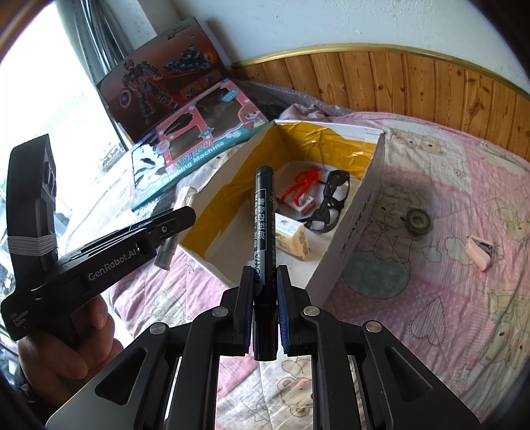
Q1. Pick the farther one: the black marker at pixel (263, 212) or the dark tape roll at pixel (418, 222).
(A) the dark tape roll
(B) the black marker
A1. A

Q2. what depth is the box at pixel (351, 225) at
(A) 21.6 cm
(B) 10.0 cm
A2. A

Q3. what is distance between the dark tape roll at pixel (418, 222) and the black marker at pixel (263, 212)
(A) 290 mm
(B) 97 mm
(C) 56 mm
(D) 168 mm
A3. A

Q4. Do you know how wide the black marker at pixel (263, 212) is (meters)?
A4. 0.013 m

